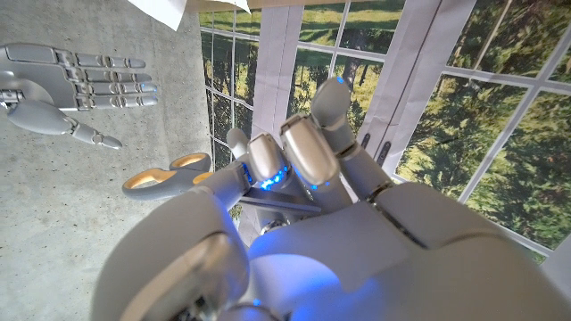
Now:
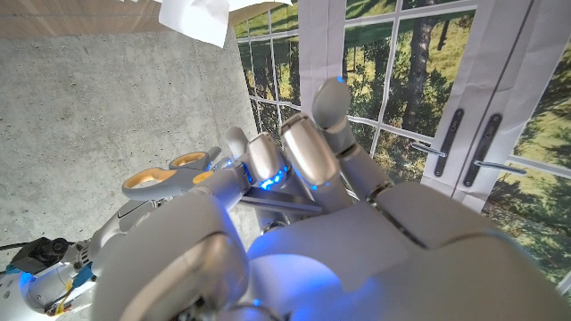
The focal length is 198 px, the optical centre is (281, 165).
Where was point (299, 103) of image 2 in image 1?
[252, 104]
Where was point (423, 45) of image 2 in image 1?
[350, 79]
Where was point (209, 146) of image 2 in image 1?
[152, 127]
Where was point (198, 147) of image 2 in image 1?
[139, 126]
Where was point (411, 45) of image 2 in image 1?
[343, 76]
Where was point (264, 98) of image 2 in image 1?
[220, 91]
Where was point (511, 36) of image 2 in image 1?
[401, 88]
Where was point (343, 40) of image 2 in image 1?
[294, 57]
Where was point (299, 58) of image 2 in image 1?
[257, 62]
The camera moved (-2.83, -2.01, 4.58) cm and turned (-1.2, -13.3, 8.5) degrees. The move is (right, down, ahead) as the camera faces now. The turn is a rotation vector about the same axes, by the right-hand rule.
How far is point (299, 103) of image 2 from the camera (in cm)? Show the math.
Same point in image 1: (252, 104)
Lens distortion: small, but non-square pixels can throw off triangulation
Estimated depth ≈ 66.2 cm
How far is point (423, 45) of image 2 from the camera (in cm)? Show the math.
Same point in image 1: (350, 79)
Lens distortion: small, but non-square pixels can throw off triangulation
Estimated depth ≈ 36.2 cm
